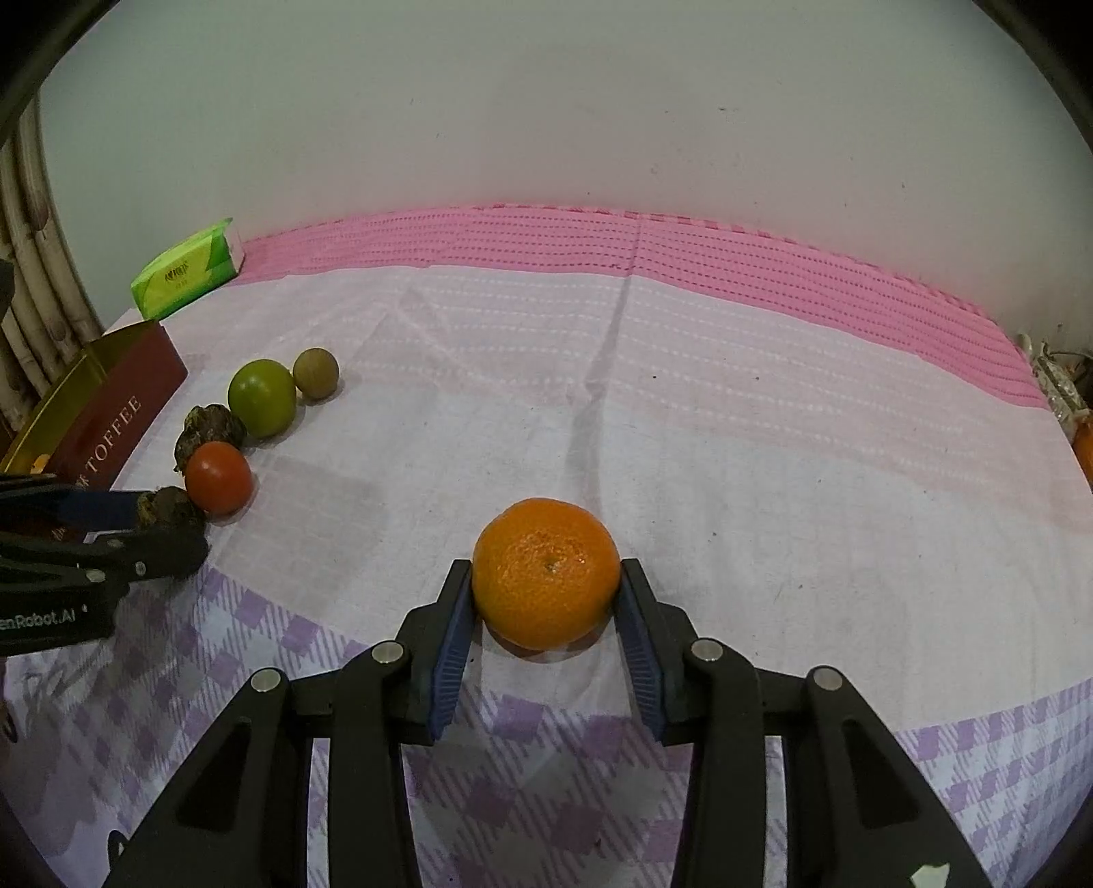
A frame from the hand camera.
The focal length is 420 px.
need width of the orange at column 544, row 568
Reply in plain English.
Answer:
The breadth of the orange at column 544, row 568 is about 3.8 cm.
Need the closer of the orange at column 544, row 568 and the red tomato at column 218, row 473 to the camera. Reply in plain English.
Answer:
Between the orange at column 544, row 568 and the red tomato at column 218, row 473, the one more in the foreground is the orange.
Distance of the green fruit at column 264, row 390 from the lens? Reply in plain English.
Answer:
The green fruit at column 264, row 390 lies at roughly 15.5 cm from the camera.
